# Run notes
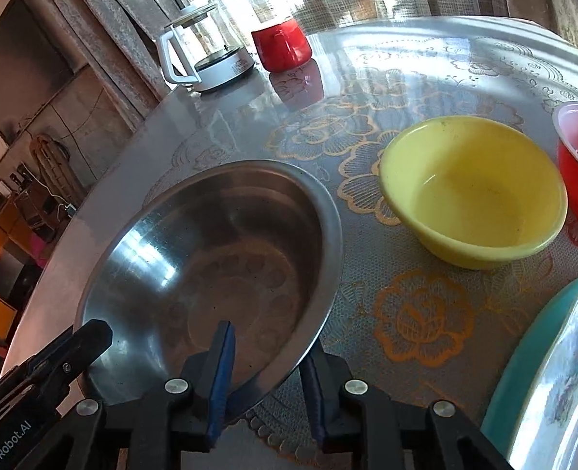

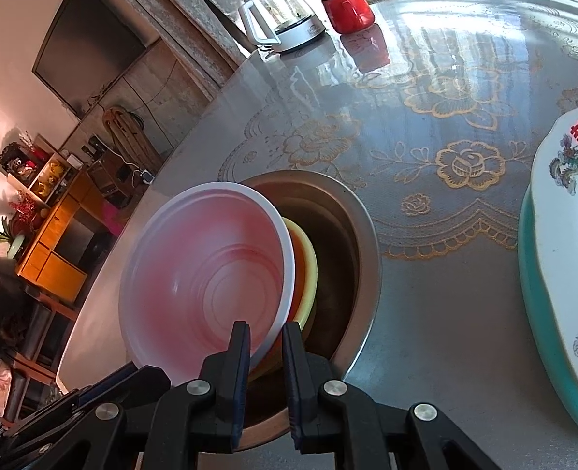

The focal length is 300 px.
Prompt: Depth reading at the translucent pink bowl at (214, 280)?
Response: 19.1cm

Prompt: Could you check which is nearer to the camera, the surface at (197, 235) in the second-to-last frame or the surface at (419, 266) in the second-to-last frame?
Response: the surface at (419, 266) in the second-to-last frame

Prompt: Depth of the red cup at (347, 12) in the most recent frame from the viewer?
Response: 43.7cm

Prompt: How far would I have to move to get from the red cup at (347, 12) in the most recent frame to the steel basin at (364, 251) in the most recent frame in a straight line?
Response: 53.3cm

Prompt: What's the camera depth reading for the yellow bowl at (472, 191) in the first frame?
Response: 17.6cm

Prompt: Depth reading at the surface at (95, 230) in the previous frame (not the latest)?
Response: 33.7cm

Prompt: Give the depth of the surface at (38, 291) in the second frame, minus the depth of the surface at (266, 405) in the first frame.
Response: 167.9cm

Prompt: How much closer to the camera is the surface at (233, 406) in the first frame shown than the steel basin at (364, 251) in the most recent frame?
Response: 3.6cm

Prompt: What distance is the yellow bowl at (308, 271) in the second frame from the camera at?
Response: 14.0cm

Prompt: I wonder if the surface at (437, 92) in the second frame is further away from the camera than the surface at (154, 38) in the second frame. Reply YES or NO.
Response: NO

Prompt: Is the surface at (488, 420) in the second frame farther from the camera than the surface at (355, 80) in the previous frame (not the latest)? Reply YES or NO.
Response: NO

